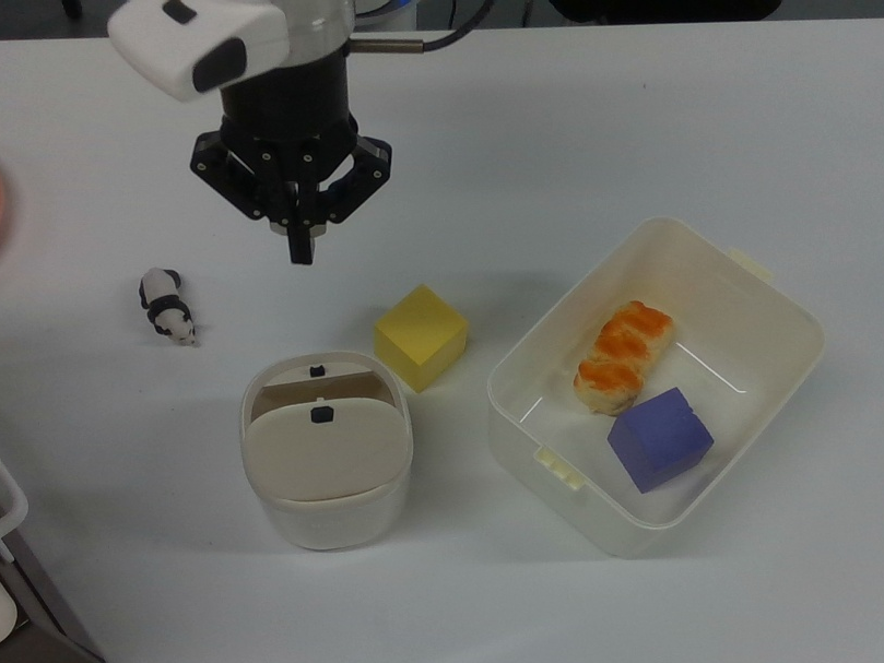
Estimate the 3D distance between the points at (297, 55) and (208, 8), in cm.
5.1
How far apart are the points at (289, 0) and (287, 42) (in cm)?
2.3
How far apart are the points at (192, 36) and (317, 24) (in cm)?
6.5
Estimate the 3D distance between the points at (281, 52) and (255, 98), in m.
0.043
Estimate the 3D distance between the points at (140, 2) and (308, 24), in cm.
8.6
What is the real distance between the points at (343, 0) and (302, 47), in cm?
3.3
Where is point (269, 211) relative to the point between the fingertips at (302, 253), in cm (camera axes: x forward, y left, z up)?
-4.0, 1.7, 2.3
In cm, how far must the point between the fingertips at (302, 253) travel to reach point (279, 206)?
5.7
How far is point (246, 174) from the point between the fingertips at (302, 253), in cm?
7.2
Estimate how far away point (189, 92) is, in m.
0.488
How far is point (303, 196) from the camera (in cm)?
62.1
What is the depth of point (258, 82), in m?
0.530
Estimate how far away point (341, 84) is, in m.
0.558
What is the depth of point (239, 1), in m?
0.483
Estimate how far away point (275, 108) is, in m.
0.543
